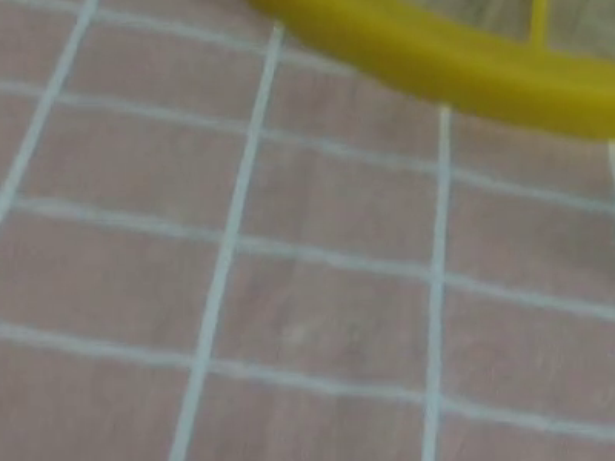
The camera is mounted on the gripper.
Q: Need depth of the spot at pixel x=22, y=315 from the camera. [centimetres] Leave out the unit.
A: 29.4
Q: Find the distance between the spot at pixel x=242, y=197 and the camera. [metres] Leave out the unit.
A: 0.334
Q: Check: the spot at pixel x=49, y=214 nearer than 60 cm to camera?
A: yes
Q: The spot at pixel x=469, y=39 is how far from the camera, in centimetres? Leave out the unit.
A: 37.4
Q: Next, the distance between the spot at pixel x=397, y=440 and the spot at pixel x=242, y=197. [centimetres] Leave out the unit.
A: 7.8
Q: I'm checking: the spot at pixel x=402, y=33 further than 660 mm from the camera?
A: no
